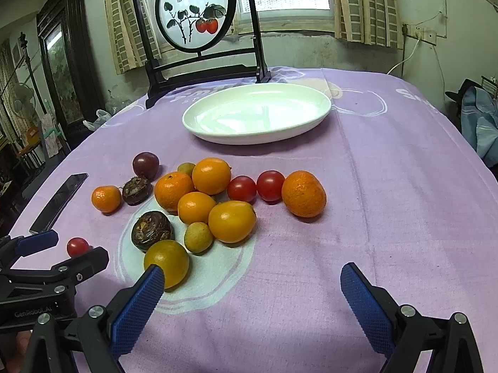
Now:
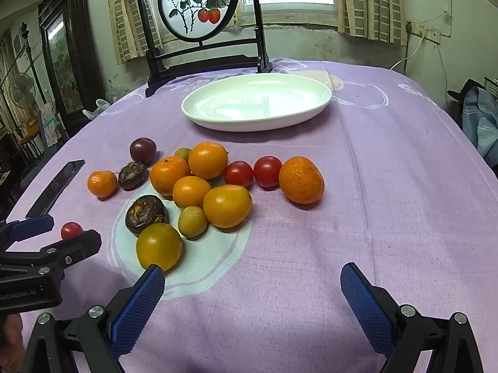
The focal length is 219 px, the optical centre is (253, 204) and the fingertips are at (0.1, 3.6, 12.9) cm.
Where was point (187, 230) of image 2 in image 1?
[193, 246]
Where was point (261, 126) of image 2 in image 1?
[262, 139]
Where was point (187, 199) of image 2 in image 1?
[192, 215]
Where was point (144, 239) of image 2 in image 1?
[152, 256]
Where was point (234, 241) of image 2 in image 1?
[240, 255]
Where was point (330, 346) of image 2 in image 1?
[334, 355]
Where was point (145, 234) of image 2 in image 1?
[152, 250]
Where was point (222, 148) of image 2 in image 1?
[225, 163]
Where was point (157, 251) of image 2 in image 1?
[165, 267]
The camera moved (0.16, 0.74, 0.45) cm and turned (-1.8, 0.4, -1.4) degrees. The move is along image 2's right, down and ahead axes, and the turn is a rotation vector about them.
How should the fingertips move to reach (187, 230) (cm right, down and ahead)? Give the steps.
Same point in image 1: (193, 246)
Lens distortion: small
With the camera's turn undone = (193, 246) rotated by (1.8, -0.4, 1.4) degrees = (191, 237)
Parallax in y = 237 - 230 = 7 px, too small to triangulate
Depth ~ 17.8 cm
Right of the camera ~ -5.6 cm
Down from the camera ~ 2.3 cm
From the fingertips = (right, down, depth) - fingertips = (-5.6, 2.3, 17.8) - (0.1, 3.6, 12.9) = (-5.7, -1.3, 4.9) cm
Would the fingertips close on that exact spot? no
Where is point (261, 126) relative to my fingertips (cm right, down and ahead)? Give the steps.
Same point in image 1: (262, 139)
Lens distortion: small
With the camera's turn undone = (262, 139) rotated by (1.8, -0.4, 1.4) degrees = (262, 132)
Parallax in y = 132 - 126 = 6 px, too small to triangulate
Depth ~ 26.3 cm
Right of the camera ~ 0.9 cm
Down from the camera ~ -9.8 cm
From the fingertips = (right, down, depth) - fingertips = (0.9, -9.8, 26.3) - (0.1, 3.6, 12.9) = (0.8, -13.4, 13.4) cm
Would the fingertips close on that exact spot? no
